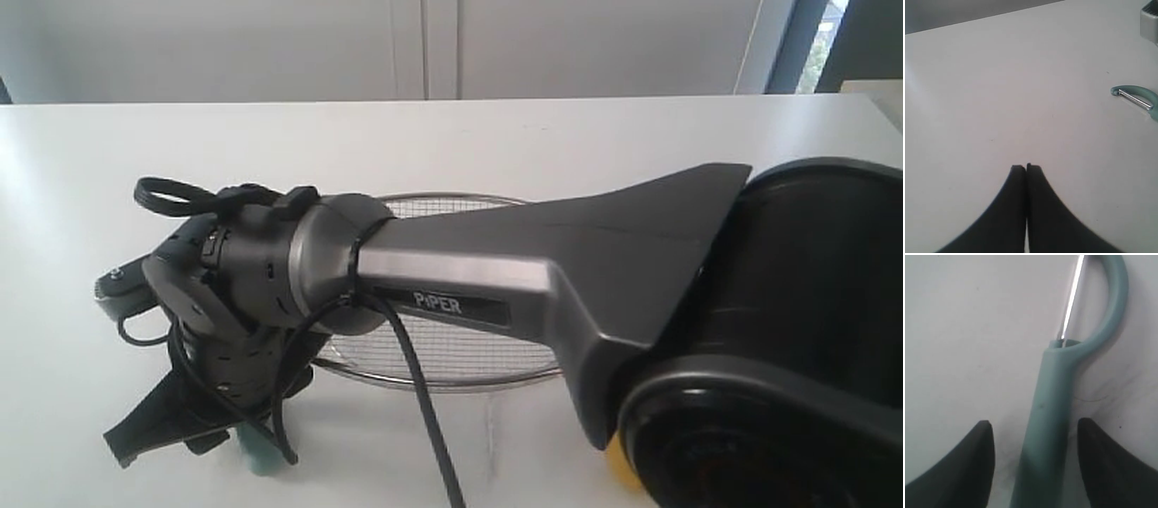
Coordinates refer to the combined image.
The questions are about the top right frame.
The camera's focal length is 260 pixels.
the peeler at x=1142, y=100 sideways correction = 15.4 cm right
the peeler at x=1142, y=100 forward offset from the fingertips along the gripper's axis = 22.4 cm
